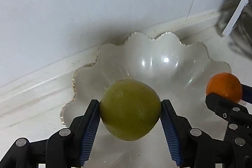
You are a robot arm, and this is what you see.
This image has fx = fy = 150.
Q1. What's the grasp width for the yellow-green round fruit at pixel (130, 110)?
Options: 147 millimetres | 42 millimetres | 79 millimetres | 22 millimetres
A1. 42 millimetres

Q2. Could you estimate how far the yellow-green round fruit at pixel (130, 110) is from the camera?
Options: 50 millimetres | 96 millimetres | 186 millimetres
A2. 96 millimetres

